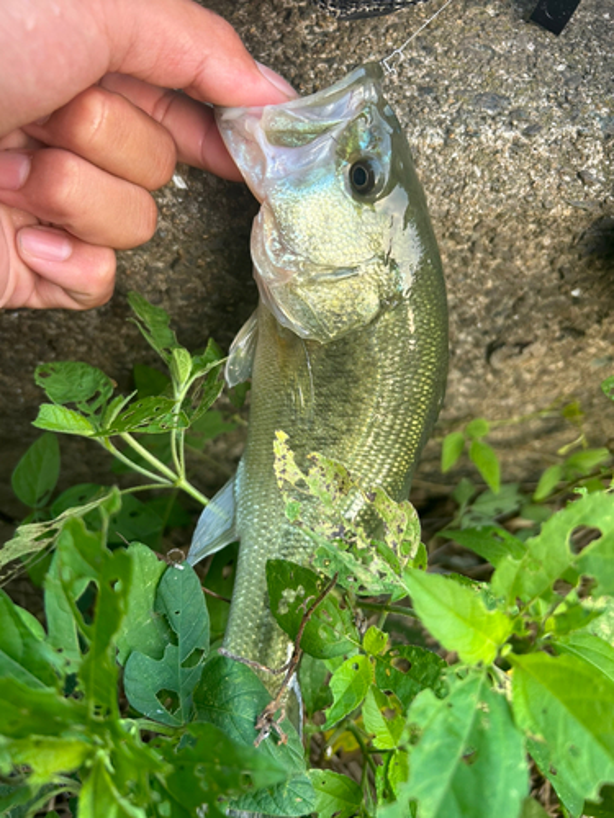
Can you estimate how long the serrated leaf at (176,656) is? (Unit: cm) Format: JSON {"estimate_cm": 4.3}
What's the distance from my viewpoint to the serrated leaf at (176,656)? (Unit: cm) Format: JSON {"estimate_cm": 26.7}
